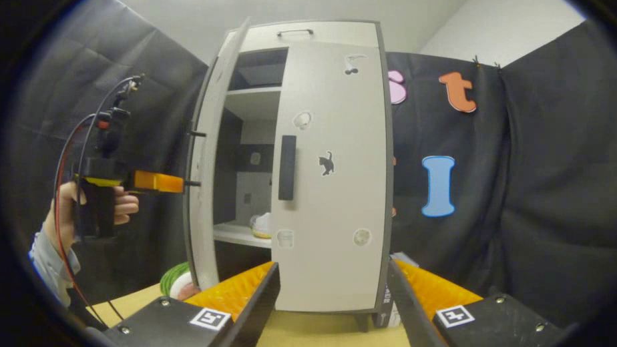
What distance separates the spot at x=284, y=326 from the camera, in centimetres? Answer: 49.1 cm.
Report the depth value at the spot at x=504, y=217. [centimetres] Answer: It's 74.0 cm away.
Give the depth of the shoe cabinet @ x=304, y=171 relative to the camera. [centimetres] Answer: The shoe cabinet @ x=304, y=171 sits about 49.9 cm away.
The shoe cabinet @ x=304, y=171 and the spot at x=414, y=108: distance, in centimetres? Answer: approx 76.8 cm
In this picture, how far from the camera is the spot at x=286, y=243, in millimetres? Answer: The depth is 479 mm.
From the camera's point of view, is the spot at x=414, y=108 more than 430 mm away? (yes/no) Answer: yes
